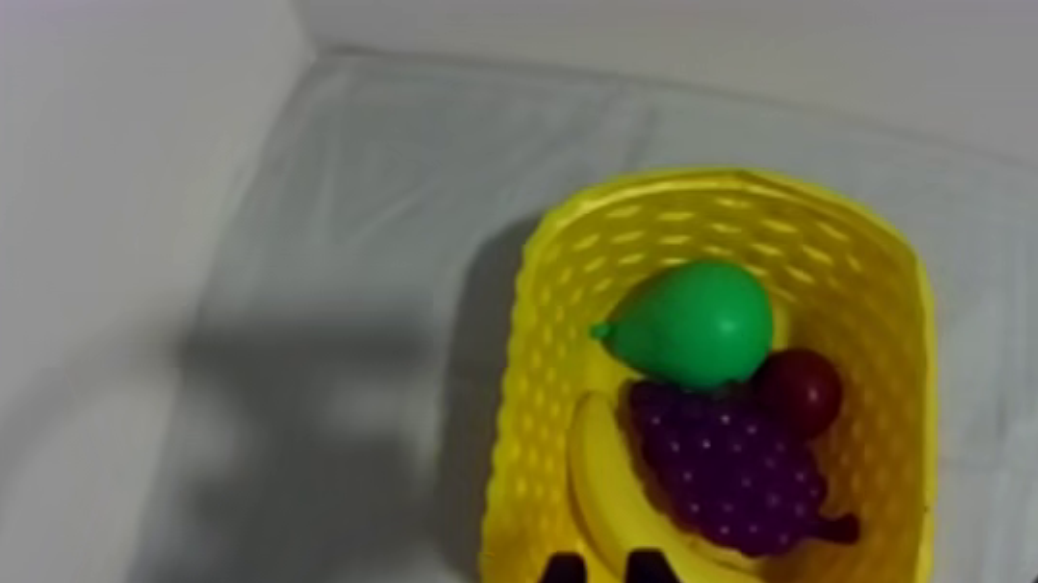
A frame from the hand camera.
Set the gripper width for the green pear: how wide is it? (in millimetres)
77

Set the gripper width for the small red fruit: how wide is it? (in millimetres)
48

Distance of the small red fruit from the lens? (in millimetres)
373

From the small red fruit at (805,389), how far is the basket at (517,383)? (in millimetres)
151

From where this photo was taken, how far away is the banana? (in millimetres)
380

